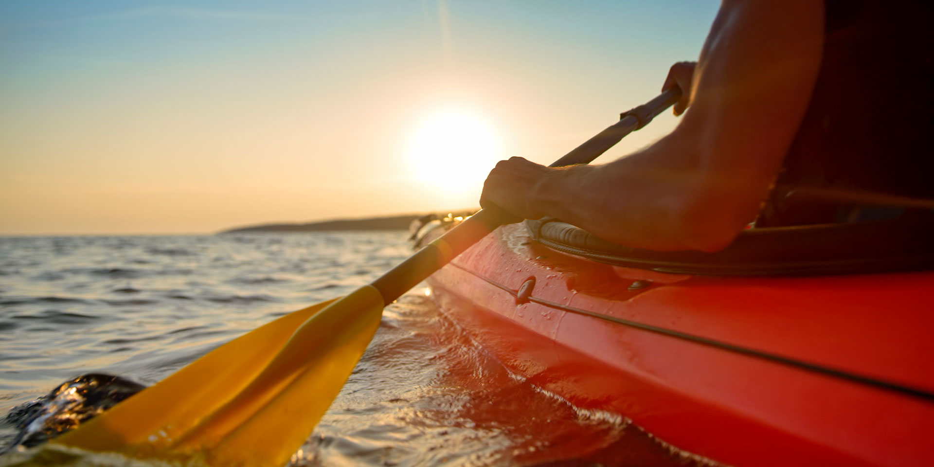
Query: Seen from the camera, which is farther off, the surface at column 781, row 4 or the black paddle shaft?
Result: the black paddle shaft
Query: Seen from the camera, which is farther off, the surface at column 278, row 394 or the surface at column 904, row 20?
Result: the surface at column 278, row 394
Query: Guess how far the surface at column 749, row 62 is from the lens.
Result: approx. 55.3 cm
